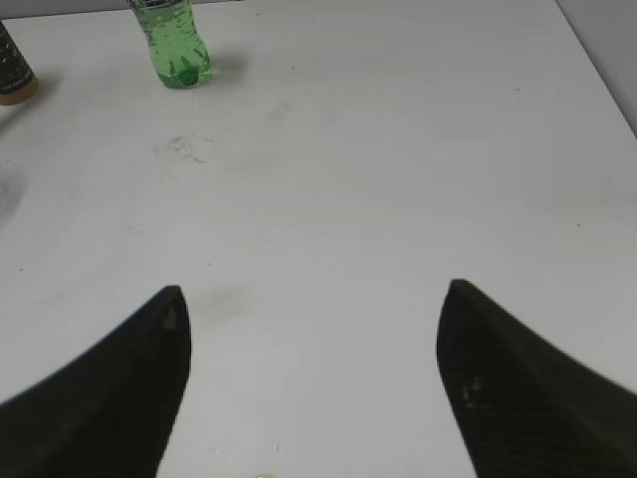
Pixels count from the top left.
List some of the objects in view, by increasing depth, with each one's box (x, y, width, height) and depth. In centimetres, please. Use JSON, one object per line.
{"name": "green plastic bottle", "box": [128, 0, 84, 89], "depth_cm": 51.4}
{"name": "dark brown bottle", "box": [0, 21, 38, 85], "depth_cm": 52.3}

